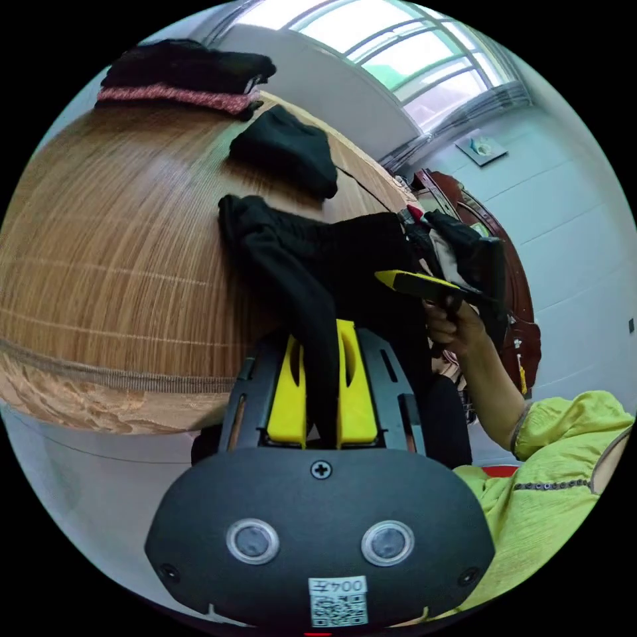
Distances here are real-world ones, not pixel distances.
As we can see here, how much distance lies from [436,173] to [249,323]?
3468 mm

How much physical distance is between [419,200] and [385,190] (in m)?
1.340

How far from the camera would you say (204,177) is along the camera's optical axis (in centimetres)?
28.6

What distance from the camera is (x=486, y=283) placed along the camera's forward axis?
2.547 ft

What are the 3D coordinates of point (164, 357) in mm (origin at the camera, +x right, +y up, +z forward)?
(-195, -41, 184)

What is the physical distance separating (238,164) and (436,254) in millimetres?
1111

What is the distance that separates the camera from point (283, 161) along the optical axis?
390mm

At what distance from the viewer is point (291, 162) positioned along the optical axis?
39.6 cm

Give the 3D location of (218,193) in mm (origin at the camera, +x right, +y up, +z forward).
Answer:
(-214, 276, 303)

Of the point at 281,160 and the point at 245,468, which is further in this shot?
the point at 281,160

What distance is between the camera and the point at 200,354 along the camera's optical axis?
21.5cm

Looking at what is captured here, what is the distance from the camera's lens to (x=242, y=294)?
0.919 feet

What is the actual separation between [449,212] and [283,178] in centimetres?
235.3

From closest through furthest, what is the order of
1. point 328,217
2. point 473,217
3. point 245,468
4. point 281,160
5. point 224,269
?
1. point 245,468
2. point 224,269
3. point 281,160
4. point 328,217
5. point 473,217

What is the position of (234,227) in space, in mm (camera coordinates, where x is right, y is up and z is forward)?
(-142, 160, 267)

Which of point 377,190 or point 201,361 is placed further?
point 377,190

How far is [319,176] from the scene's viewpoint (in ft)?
1.477

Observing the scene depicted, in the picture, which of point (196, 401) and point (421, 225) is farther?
point (421, 225)

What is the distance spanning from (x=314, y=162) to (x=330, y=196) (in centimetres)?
12.1

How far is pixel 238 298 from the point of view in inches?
10.79

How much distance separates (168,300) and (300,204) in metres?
0.430

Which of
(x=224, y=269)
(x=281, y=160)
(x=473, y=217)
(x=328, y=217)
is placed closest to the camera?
(x=224, y=269)

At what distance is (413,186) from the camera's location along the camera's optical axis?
7.294 feet
